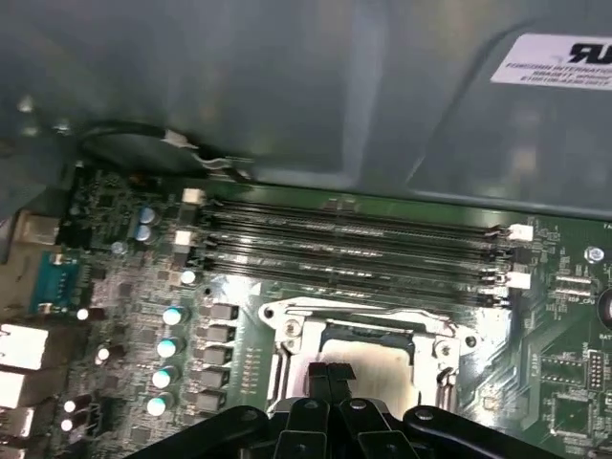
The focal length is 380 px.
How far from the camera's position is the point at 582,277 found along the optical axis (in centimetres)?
17.4

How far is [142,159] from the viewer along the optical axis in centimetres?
17.9

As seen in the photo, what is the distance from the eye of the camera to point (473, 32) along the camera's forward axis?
71 mm

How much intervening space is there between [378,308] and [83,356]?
14.9 centimetres

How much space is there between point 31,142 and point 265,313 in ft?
0.39

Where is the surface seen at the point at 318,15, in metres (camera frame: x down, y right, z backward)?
(-0.043, 0.003, -0.074)

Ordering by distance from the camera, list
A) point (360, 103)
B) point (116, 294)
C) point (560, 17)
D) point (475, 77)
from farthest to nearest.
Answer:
point (116, 294) → point (360, 103) → point (475, 77) → point (560, 17)

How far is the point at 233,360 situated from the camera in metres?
0.18

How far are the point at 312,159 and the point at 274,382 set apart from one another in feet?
0.34

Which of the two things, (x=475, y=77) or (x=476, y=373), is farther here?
(x=476, y=373)

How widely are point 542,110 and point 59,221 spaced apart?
0.639 feet

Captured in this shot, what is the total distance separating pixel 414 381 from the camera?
0.17 metres

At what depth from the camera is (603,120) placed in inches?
3.75

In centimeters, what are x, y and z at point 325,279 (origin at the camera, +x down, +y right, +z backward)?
(2.2, 1.0, -18.3)

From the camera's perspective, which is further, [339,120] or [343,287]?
[343,287]

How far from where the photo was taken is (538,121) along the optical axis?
10.0 centimetres

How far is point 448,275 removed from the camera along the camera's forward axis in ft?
0.58

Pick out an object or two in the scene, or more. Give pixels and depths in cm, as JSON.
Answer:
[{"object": "cpu", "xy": [382, 367], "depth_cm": 16.9}]
